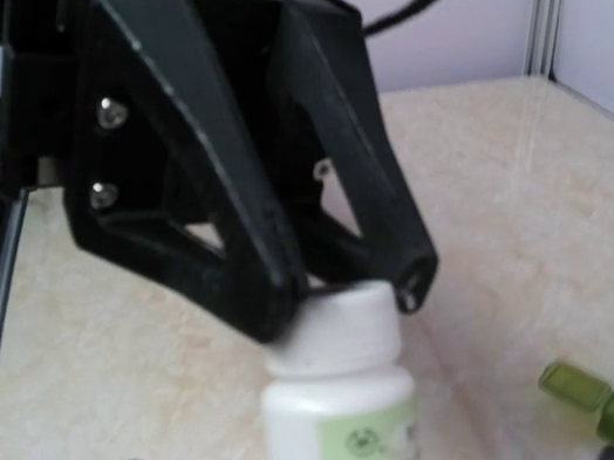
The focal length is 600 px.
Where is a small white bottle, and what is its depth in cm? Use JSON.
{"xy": [340, 400], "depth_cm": 9.5}
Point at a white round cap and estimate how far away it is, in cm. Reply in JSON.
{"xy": [345, 331], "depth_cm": 9.8}
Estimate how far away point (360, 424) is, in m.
0.095
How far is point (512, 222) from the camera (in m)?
0.534
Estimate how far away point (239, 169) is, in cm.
10.1
